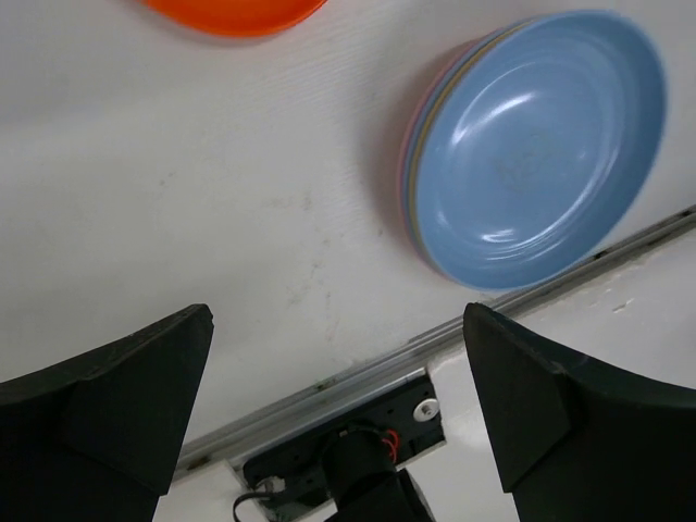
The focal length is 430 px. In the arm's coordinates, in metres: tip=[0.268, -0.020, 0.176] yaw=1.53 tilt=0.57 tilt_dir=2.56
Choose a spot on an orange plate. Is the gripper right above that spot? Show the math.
Orange plate: pixel (219, 16)
Spot straight below the gripper: (267, 199)
Error right in the picture ≈ -0.020 m
Error up in the picture ≈ 0.108 m
Picture right, in the arm's axes = (cos(yaw), sin(yaw)) = (cos(1.53), sin(1.53)) = (0.041, 0.999)
Picture up, in the arm's axes = (-sin(yaw), cos(yaw)) = (-0.999, 0.041)
Move = error right × picture right + error up × picture up = -0.020 × (0.041, 0.999) + 0.108 × (-0.999, 0.041) = (-0.109, -0.016) m
New position = tip + move = (0.268, -0.020) + (-0.109, -0.016) = (0.159, -0.036) m
Distance to move = √((-0.109)² + (-0.016)²) = 0.110 m
Lined up (within 0.02 m)? 0.110 ≥ 0.02, so no
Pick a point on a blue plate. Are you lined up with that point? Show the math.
Blue plate: pixel (539, 146)
Spot straight below the gripper: (267, 199)
Error right in the picture ≈ 0.197 m
Error up in the picture ≈ 0.031 m
Picture right, in the arm's axes = (cos(yaw), sin(yaw)) = (cos(1.53), sin(1.53)) = (0.041, 0.999)
Picture up, in the arm's axes = (-sin(yaw), cos(yaw)) = (-0.999, 0.041)
Move = error right × picture right + error up × picture up = 0.197 × (0.041, 0.999) + 0.031 × (-0.999, 0.041) = (-0.023, 0.198) m
New position = tip + move = (0.268, -0.020) + (-0.023, 0.198) = (0.245, 0.178) m
Distance to move = √((-0.023)² + 0.198²) = 0.199 m
Lined up (within 0.02 m)? 0.199 ≥ 0.02, so no
